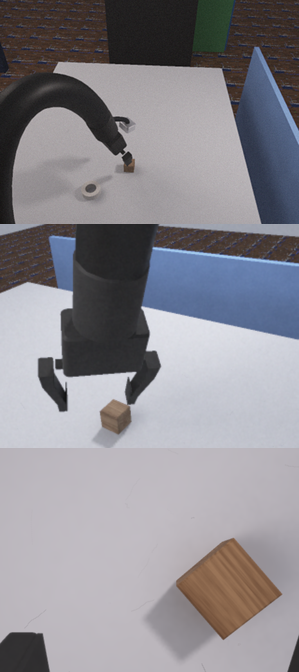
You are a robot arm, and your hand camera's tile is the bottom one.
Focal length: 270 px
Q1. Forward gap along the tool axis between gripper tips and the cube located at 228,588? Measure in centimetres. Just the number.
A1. 3.6

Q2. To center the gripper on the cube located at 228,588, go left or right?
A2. right

